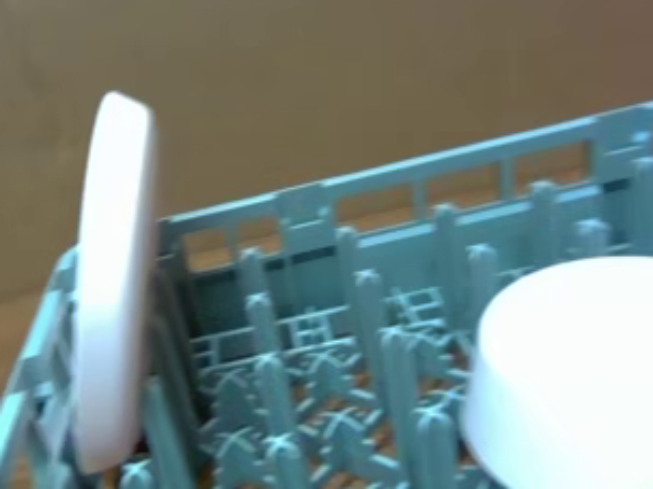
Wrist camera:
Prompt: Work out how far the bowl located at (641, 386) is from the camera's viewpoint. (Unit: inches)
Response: 9.6 in

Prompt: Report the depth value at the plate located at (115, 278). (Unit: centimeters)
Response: 25.0 cm

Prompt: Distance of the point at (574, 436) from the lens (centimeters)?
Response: 24.5 cm

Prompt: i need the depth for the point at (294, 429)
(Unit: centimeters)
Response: 29.6 cm

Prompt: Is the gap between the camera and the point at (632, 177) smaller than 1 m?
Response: Yes

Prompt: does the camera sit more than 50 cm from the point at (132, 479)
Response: No

